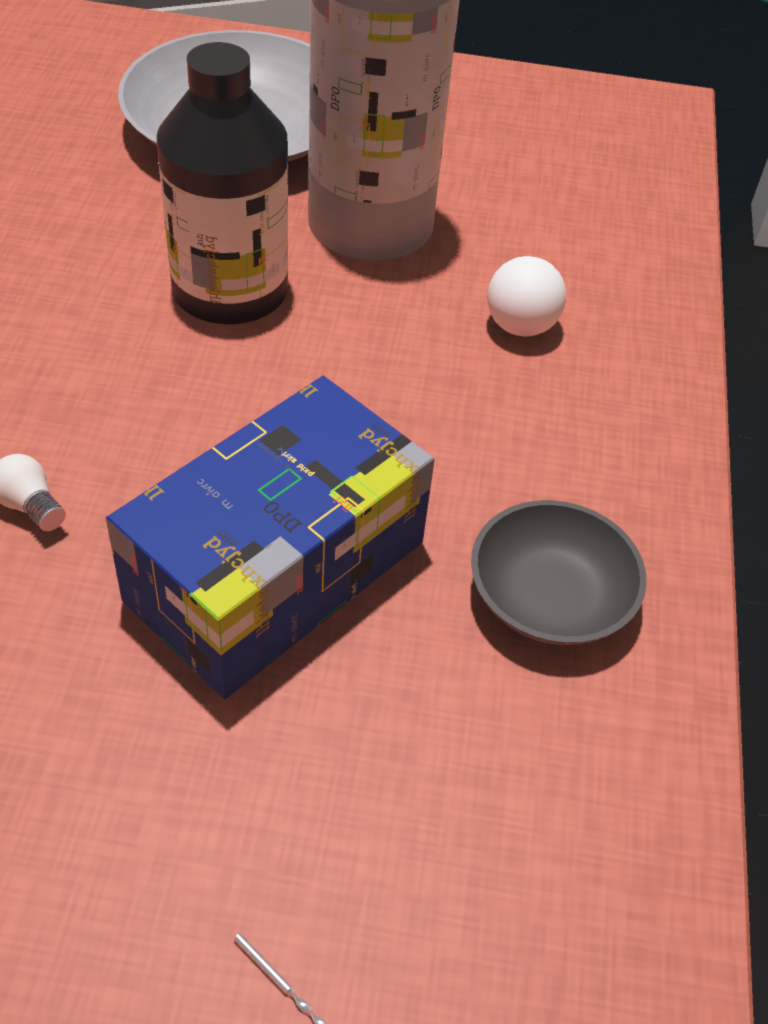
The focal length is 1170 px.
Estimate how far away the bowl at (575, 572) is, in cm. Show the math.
True size ≈ 7.8 cm
Edge pixels: (472, 572), (645, 572)
Apparent size = 645 - 472 = 173 px
Distance = focal length * true size / apparent size = 1170 * 7.8 / 173 = 52.8 cm
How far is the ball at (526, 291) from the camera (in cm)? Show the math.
True size ≈ 4.1 cm
Edge pixels: (526, 257), (526, 335)
Apparent size = 335 - 257 = 78 px
Distance = focal length * true size / apparent size = 1170 * 4.1 / 78 = 61.5 cm
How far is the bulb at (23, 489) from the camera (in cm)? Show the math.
True size ≈ 3.9 cm
Edge pixels: (7, 456), (44, 530)
Apparent size = sqrt((44 - 7)^2 + (530 - 456)^2) = 83 px
Distance = focal length * true size / apparent size = 1170 * 3.9 / 83 = 55.0 cm
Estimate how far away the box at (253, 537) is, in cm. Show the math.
True size ≈ 13.7 cm
Edge pixels: (146, 623), (392, 427)
Apparent size = sqrt((392 - 146)^2 + (623 - 427)^2) = 315 px
Distance = focal length * true size / apparent size = 1170 * 13.7 / 315 = 50.9 cm
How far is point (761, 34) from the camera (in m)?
2.73
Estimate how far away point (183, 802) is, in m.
0.46
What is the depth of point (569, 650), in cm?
52.0
